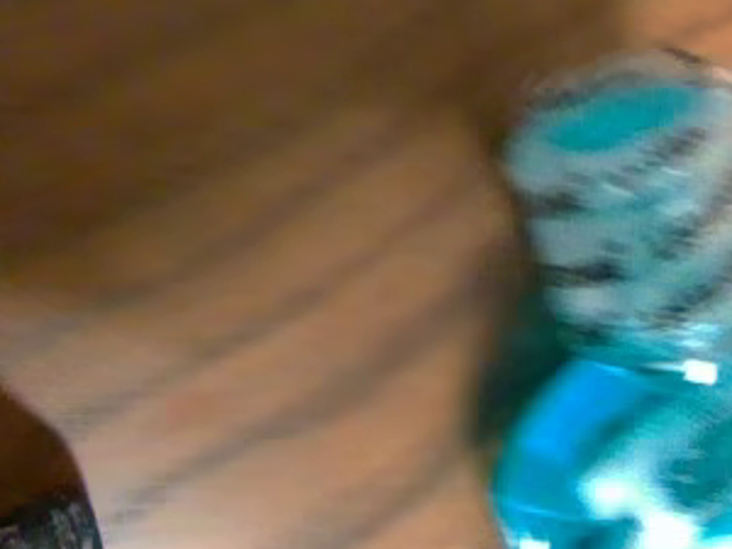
Q: Estimate the camera's range to the spot at column 176, row 330. (in centimetres) Tell me briefly.
A: About 10.8 cm from the camera.
Q: For this image, determine the depth of the spot at column 67, row 506. (in centimetres) Tell me briefly.
A: The depth is 9.5 cm.
Q: In this picture, how far from the camera is the spot at column 416, row 252? (in centimetres) Tell me briefly.
A: Roughly 12.2 cm.
Q: Give me the range from the camera to the spot at column 716, row 132. (in centimetres) Tell me briefly.
A: It's about 9.9 cm away.
Q: What is the depth value of the spot at column 111, row 230? (in centimetres) Tell me briefly.
A: About 10.1 cm from the camera.
Q: What distance separates the spot at column 103, row 450 from the camera? (in centimetres) Tell me briefly.
A: Around 10.4 cm.
Q: Need depth of the spot at column 416, row 79 from the camera. (in centimetres) Tell me briefly.
A: Approximately 11.5 cm.
